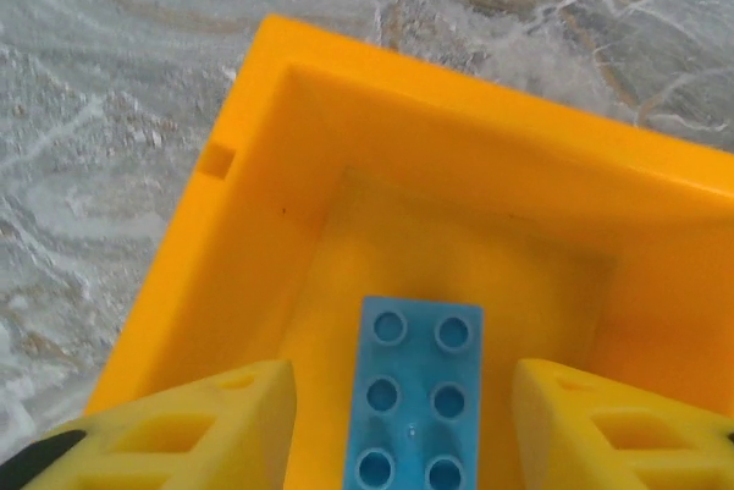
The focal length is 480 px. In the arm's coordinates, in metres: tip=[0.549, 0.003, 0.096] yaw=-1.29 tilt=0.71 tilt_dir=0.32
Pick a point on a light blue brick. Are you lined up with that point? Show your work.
Light blue brick: at (415, 402)
Spot straight below the gripper: (405, 380)
Error right in the picture ≈ 0.002 m
Error up in the picture ≈ -0.004 m
Picture right, in the arm's axes = (cos(yaw), sin(yaw)) = (cos(-1.29), sin(-1.29)) = (0.277, -0.961)
Picture up, in the arm's axes = (-sin(yaw), cos(yaw)) = (0.961, 0.277)
Move = error right * picture right + error up * picture up = 0.002 * (0.277, -0.961) + (-0.004) * (0.961, 0.277) = (-0.003, -0.003) m
New position = tip + move = (0.549, 0.003) + (-0.003, -0.003) = (0.546, 0.000) m
Distance to move = sqrt((-0.003)^2 + (-0.003)^2) = 0.004 m
Lined up (within 0.02 m)? 0.004 < 0.02, so yes
